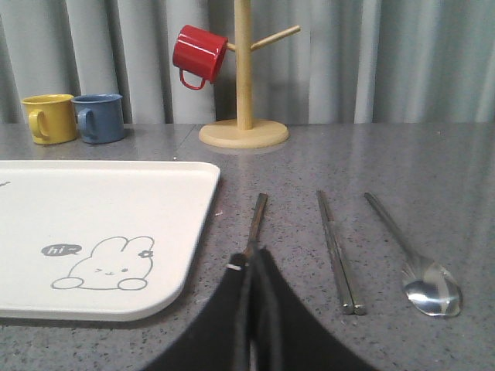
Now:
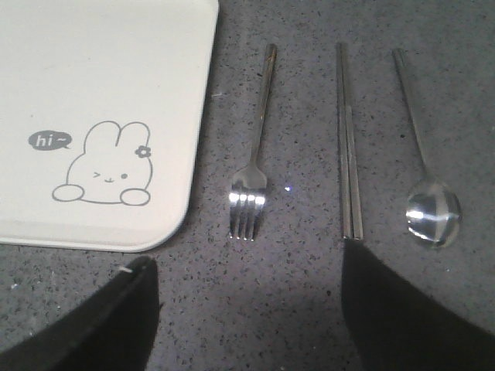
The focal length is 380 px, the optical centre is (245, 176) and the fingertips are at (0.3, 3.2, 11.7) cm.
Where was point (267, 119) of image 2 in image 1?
[261, 232]
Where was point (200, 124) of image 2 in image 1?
[200, 235]
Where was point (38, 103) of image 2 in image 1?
[58, 228]
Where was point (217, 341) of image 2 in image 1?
out of view
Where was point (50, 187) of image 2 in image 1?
[52, 279]
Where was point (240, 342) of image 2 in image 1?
out of view
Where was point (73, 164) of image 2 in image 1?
[78, 264]
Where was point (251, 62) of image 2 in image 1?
[246, 203]
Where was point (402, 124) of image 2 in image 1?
[384, 233]
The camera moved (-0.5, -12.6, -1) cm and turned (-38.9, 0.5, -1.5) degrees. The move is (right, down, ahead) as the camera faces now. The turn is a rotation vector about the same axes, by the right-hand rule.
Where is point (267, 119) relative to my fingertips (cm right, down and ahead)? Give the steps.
Match in image 1: (261, 232)
Lens distortion: small
Without the rotation = (261, 232) rotated by (38.9, -0.5, 1.5) degrees = (262, -47)
Parallax in y = -47 - 119 = -166 px
Pixels from centre = -47 - 176 = -223 px
Depth = (focal length * move down - pixels from centre * move ahead) / parallax = (380 * (-12.6) - (-223) * (-1)) / (-166) = (-4788 - 223) / (-166) = -5011 / (-166) = 30.2 cm
Right of the camera = (x - centre x) * depth / focal length = (267 - 245) * 30.2 / 380 = 1.7 cm
Down from the camera = (y - centre y) * depth / focal length = (119 - 176) * 30.2 / 380 = -4.5 cm
From the fingertips = (right, down, depth) - fingertips = (1.7, -4.5, 30.2) - (0.3, 3.2, 11.7) = (1.4, -7.7, 18.5) cm
Between the fingers? no
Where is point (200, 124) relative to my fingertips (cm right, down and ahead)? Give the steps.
Match in image 1: (200, 235)
Lens distortion: small
Without the rotation = (200, 235) rotated by (38.9, -0.5, 1.5) degrees = (192, -46)
Parallax in y = -46 - 124 = -170 px
Pixels from centre = -46 - 176 = -222 px
Depth = (focal length * move down - pixels from centre * move ahead) / parallax = (380 * (-12.6) - (-222) * (-1)) / (-170) = (-4788 - 222) / (-170) = -5010 / (-170) = 29.5 cm
Right of the camera = (x - centre x) * depth / focal length = (200 - 245) * 29.5 / 380 = -3.5 cm
Down from the camera = (y - centre y) * depth / focal length = (124 - 176) * 29.5 / 380 = -4.0 cm
From the fingertips = (right, down, depth) - fingertips = (-3.5, -4.0, 29.5) - (0.3, 3.2, 11.7) = (-3.8, -7.2, 17.8) cm
Between the fingers? no
